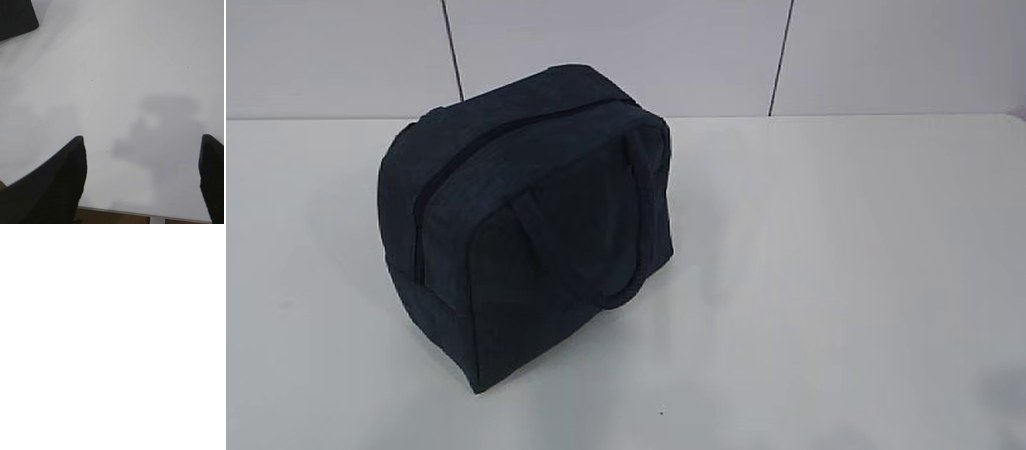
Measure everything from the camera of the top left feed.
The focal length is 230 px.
I need to point straight at the lunch bag at pixel x=12, y=18. How much left/right, how much up/down? A rough figure will do. Say it as you would aloud.
left: two hundred forty-one millimetres; up: thirty-seven millimetres
How much does the wrist need to advance for the fingertips to be even with the lunch bag at pixel x=12, y=18? A rough figure will do. Say it as you would aloud.
three hundred seventy-seven millimetres
